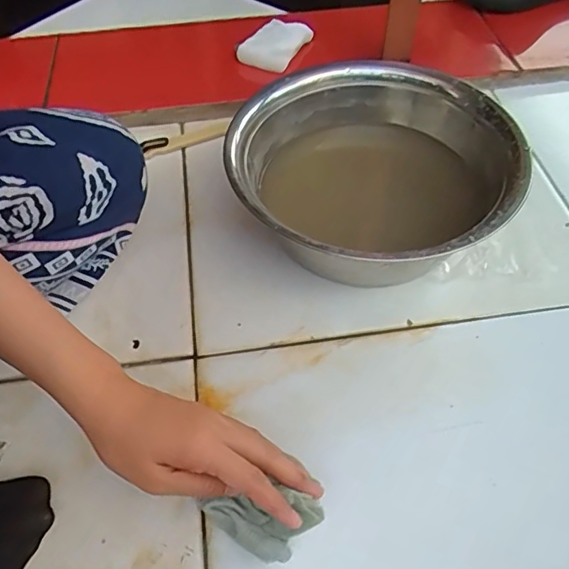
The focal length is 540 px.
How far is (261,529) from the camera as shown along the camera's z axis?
14.23 inches

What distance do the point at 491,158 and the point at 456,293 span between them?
13.8cm

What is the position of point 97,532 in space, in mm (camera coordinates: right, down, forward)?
(-134, 178, 381)

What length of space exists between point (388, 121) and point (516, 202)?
205 mm

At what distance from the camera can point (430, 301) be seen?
495 millimetres

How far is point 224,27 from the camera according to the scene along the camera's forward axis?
1.259 m

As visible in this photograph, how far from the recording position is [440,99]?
1.842ft

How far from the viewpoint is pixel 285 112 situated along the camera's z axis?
22.44 inches

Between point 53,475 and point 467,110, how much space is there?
1.661 ft

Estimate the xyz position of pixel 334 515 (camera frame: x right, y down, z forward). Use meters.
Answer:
(0.037, 0.172, 0.399)

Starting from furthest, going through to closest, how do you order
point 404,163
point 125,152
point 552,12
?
point 552,12, point 404,163, point 125,152

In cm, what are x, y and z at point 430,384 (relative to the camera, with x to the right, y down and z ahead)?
(12.2, 8.3, 44.6)

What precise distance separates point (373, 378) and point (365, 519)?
11.1 centimetres

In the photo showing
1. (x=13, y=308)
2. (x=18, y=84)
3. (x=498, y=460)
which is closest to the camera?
(x=13, y=308)

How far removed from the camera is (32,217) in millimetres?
405

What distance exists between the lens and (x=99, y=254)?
0.489m

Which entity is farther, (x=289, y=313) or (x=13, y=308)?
(x=289, y=313)

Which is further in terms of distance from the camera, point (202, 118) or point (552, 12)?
point (552, 12)

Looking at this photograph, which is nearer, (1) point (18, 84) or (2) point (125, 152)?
(2) point (125, 152)

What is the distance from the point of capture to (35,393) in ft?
1.462

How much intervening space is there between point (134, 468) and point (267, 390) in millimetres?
141

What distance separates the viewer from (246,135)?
20.25 inches

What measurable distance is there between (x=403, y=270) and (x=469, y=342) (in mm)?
86
